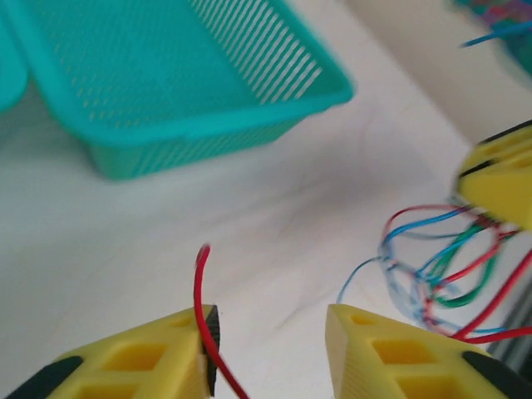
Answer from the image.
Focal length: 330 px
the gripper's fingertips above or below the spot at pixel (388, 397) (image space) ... Above.
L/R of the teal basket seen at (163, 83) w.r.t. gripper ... Left.
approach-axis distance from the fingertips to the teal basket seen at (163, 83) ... 0.307 m.
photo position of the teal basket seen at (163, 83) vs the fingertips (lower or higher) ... Higher.
